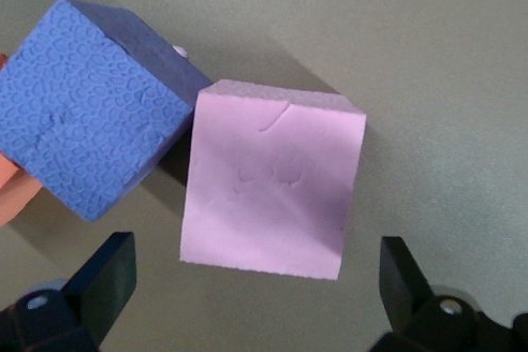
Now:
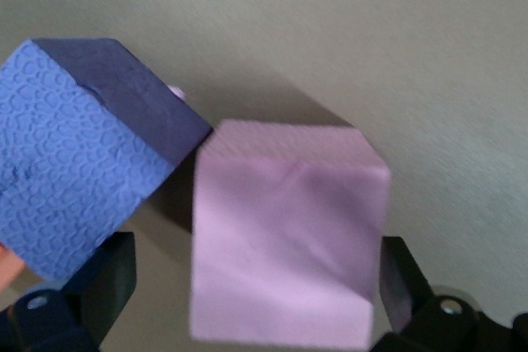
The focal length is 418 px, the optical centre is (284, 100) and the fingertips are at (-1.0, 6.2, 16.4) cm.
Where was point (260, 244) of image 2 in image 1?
[248, 177]
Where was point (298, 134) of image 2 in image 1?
[288, 93]
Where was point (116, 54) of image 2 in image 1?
[133, 22]
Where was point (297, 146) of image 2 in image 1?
[286, 97]
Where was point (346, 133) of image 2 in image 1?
[332, 96]
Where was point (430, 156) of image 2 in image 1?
[409, 126]
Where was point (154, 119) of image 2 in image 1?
[171, 73]
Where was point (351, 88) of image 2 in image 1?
[339, 58]
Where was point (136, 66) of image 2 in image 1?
[151, 33]
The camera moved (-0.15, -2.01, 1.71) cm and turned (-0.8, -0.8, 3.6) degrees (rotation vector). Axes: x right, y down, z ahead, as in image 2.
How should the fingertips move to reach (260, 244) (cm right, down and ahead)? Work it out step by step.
Match in image 1: (248, 177)
Lens distortion: small
Corrected for the turn = (248, 177) rotated by (0.8, 0.8, -3.6) degrees = (259, 173)
Shift in y = 173 - 244 = -71 px
Pixels from centre = 173 - 100 = 73 px
Depth = (focal length · move down - pixels from centre · move ahead) / shift = (418 · (-2.01) - 73 · 1.71) / (-71) = (-840.18 - 124.83) / (-71) = -965.01 / (-71) = 13.6 cm
Right of the camera = (x - centre x) · depth / focal length = (260 - 284) · 13.6 / 418 = -0.8 cm
Down from the camera = (y - centre y) · depth / focal length = (244 - 100) · 13.6 / 418 = 4.7 cm
From the fingertips = (right, down, depth) - fingertips = (-0.8, 4.7, 13.6) - (-1.0, 6.2, 16.4) = (0.2, -1.5, -2.8) cm
Between the fingers? maybe
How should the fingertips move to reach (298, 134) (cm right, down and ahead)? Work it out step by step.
Match in image 1: (288, 93)
Lens distortion: small
Corrected for the turn = (288, 93) rotated by (0.8, 0.8, -3.6) degrees = (293, 87)
Shift in y = 87 - 134 = -47 px
Pixels from centre = 87 - 100 = -13 px
Depth = (focal length · move down - pixels from centre · move ahead) / shift = (418 · (-2.01) - (-13) · 1.71) / (-47) = (-840.18 - (-22.23)) / (-47) = -817.95 / (-47) = 17.4 cm
Right of the camera = (x - centre x) · depth / focal length = (298 - 284) · 17.4 / 418 = 0.6 cm
Down from the camera = (y - centre y) · depth / focal length = (134 - 100) · 17.4 / 418 = 1.4 cm
From the fingertips = (right, down, depth) - fingertips = (0.6, 1.4, 17.4) - (-1.0, 6.2, 16.4) = (1.6, -4.8, 1.0) cm
Between the fingers? no
